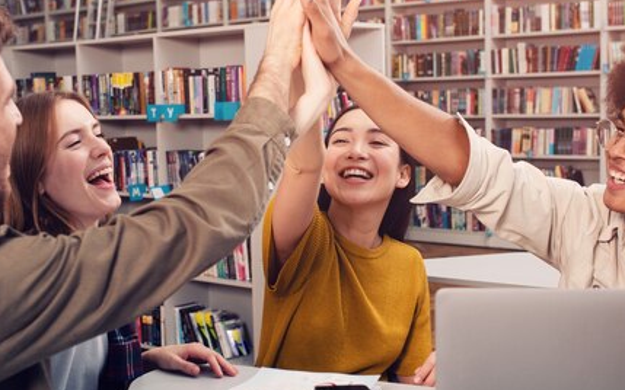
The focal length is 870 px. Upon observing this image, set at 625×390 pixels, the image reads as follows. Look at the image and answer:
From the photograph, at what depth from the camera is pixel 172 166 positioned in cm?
432

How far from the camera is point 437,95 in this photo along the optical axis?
7.36 m

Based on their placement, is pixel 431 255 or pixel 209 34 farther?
pixel 431 255

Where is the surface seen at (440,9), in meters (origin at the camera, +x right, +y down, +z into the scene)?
(1.09, -1.58, 7.46)

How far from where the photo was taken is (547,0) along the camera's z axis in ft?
23.1

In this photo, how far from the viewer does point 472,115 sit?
7.21m

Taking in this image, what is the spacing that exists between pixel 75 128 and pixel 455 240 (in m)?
5.43

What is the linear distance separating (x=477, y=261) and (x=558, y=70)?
446 cm

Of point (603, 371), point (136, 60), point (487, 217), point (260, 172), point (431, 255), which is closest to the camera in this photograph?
point (603, 371)

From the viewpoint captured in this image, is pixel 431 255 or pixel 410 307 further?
pixel 431 255

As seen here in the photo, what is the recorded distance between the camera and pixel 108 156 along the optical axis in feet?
7.34

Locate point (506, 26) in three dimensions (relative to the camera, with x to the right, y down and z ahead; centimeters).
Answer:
(154, -134, 702)

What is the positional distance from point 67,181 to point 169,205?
104 cm

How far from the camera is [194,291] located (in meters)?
4.26

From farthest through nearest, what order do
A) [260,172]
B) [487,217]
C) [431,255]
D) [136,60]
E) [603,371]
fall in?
[431,255] > [136,60] > [487,217] > [260,172] > [603,371]

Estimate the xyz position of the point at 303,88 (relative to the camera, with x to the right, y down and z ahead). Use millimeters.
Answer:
(-17, -207, 1680)

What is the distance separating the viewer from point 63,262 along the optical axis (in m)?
1.02

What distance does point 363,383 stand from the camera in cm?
149

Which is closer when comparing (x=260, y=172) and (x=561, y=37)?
(x=260, y=172)

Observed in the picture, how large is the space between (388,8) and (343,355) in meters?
5.93

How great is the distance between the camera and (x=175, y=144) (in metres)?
4.38

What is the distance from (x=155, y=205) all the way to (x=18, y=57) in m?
4.42

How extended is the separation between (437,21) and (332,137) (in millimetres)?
5410
